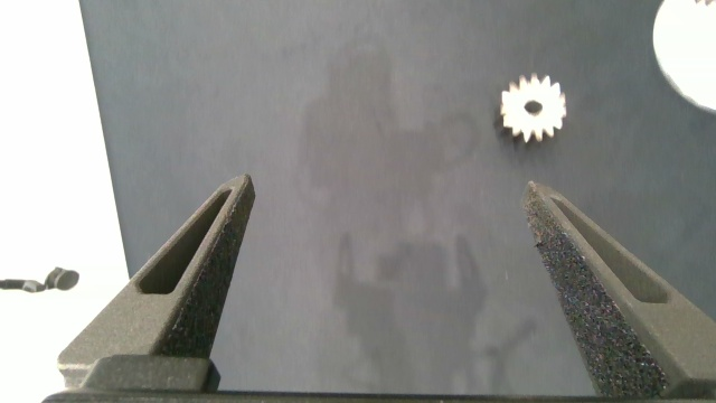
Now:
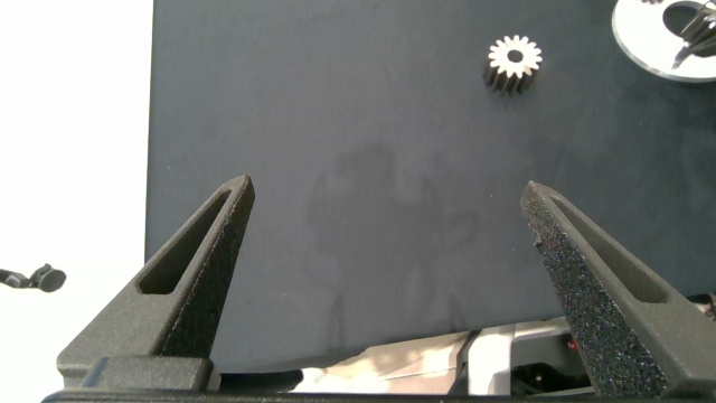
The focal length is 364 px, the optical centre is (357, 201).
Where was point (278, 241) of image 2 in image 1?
[277, 337]
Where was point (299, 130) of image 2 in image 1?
[284, 205]
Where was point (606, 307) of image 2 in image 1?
on the gripper
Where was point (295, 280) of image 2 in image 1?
[301, 379]
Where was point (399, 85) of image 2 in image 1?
[395, 141]
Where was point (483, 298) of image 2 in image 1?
[499, 391]
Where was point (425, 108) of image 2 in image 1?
[427, 169]
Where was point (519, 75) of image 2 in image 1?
[539, 135]
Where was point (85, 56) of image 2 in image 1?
[23, 119]
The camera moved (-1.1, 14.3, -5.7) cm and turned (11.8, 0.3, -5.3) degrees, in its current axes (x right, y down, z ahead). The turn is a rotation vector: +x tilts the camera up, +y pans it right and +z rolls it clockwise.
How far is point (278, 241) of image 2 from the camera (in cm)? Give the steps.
In image 1: (277, 337)
Lens distortion: small
Without the rotation = (277, 337) rotated by (-11.8, -0.3, 5.3) degrees = (249, 422)
Parallax in y = 422 - 241 = 181 px
Pixels from centre = 422 - 201 = 221 px
Depth = (focal length × move down - pixels from centre × move ahead) / parallax = (364 × 14.3 - 221 × (-5.7)) / 181 = (5205.2 - (-1259.7)) / 181 = 6464.9 / 181 = 35.7 cm
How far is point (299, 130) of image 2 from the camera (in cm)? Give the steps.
In image 1: (284, 205)
Lens distortion: small
Without the rotation = (284, 205) rotated by (-11.8, -0.3, 5.3) degrees = (277, 274)
Parallax in y = 274 - 130 = 144 px
Pixels from centre = 274 - 201 = 73 px
Depth = (focal length × move down - pixels from centre × move ahead) / parallax = (364 × 14.3 - 73 × (-5.7)) / 144 = (5205.2 - (-416.1)) / 144 = 5621.3 / 144 = 39.0 cm
